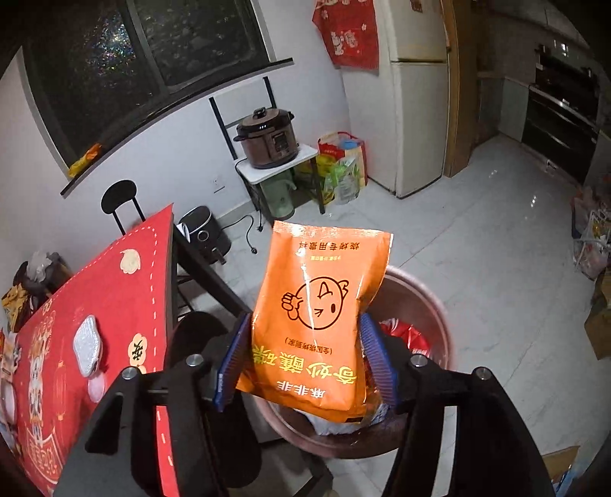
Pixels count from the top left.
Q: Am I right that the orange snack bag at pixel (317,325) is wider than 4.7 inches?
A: No.
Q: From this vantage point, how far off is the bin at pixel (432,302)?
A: The scene depth at the bin at pixel (432,302) is 10.4 inches.
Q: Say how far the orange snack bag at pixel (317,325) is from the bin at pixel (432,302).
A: The orange snack bag at pixel (317,325) and the bin at pixel (432,302) are 8.8 inches apart.
